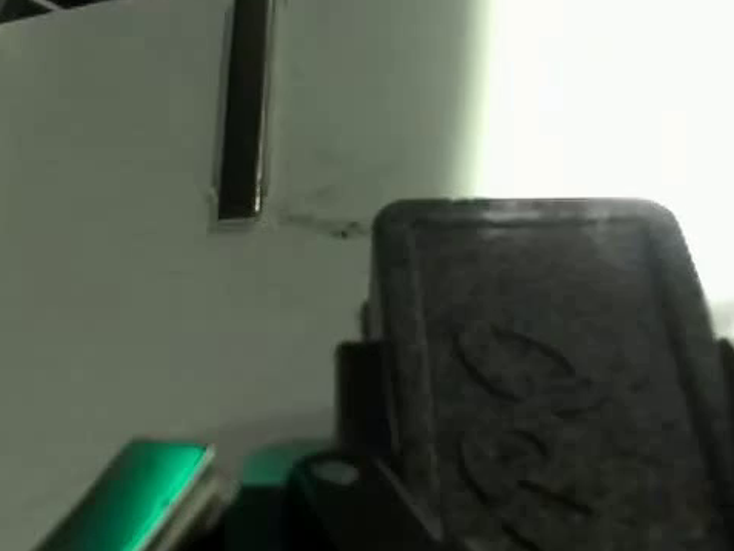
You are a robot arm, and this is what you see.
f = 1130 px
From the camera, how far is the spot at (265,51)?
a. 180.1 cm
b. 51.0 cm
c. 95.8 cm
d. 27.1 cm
d.
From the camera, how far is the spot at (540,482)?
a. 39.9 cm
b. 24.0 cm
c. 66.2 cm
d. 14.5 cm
d.
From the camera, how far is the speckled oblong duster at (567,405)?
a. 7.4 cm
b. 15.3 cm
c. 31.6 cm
b.
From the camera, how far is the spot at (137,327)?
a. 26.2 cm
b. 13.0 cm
a.
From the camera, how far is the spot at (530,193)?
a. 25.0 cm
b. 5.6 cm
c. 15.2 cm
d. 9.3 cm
a.
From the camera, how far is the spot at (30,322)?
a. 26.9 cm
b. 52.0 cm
a.
